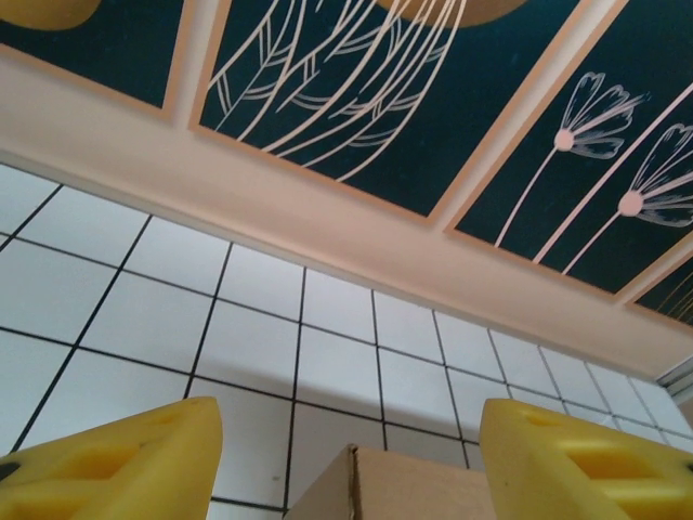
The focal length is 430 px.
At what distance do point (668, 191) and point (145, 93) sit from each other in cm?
65.2

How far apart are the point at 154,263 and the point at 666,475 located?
475mm

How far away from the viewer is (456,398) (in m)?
0.518

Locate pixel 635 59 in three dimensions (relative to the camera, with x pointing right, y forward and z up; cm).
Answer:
(30.8, 44.9, 21.5)

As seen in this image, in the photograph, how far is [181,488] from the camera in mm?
74

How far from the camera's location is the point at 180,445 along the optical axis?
73 millimetres

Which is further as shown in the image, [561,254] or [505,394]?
[561,254]

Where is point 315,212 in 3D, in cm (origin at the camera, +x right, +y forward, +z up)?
(-3.8, 56.6, 6.5)

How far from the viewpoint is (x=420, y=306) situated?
62.0cm

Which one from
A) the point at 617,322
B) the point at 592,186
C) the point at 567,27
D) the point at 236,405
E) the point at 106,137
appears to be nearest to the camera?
the point at 236,405

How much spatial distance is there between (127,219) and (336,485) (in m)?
0.398

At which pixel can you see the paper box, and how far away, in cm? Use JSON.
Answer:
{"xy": [379, 484], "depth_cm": 22.0}

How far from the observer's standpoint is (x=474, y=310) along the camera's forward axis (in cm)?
67.3

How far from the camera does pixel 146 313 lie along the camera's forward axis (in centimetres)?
41.6

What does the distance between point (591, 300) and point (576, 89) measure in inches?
14.05

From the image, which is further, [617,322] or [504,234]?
[617,322]

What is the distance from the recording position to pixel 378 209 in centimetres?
56.5

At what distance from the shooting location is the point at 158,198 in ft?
1.784
